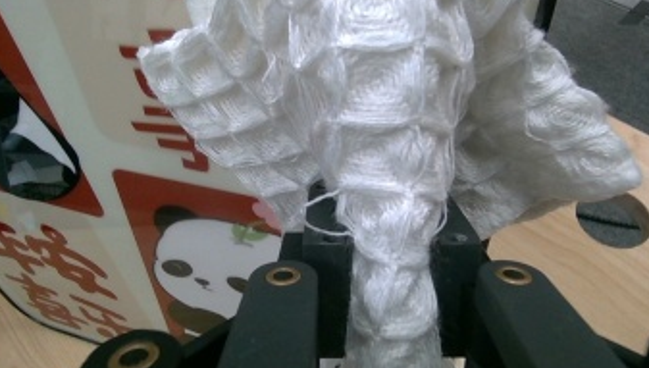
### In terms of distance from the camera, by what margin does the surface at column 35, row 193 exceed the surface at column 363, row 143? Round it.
5 inches.

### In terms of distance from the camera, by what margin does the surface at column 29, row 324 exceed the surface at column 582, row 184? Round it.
9 inches.

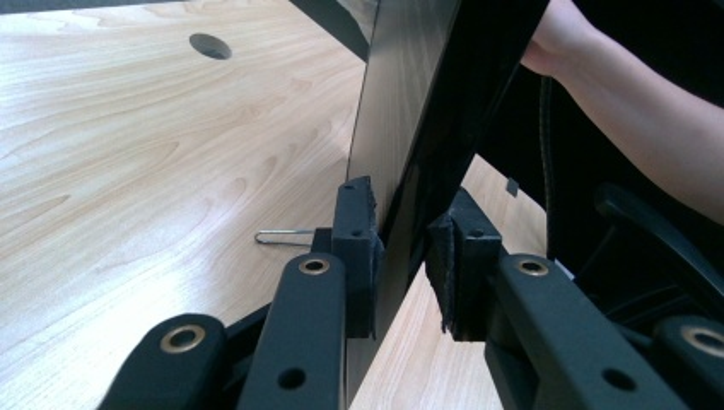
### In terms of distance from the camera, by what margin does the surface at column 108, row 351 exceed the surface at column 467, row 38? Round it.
6 inches.

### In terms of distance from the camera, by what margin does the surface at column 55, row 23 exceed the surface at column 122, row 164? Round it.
2 inches.

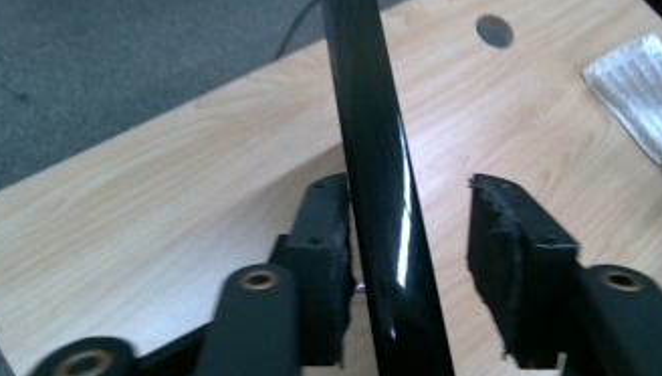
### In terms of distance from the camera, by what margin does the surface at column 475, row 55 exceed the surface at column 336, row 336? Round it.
16 inches.

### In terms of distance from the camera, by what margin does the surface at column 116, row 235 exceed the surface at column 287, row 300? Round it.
11 inches.

